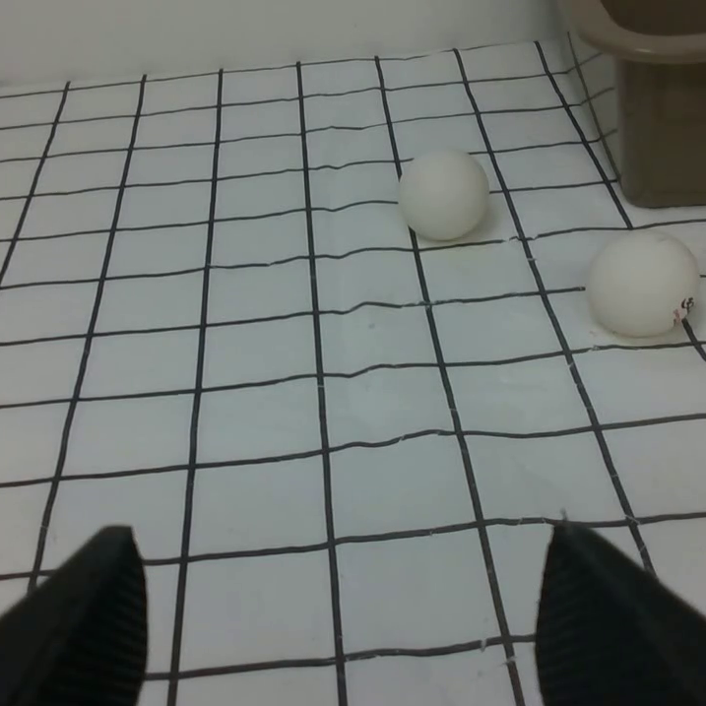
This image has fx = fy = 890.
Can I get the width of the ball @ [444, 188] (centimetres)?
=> Around 3.9 centimetres, I'd say.
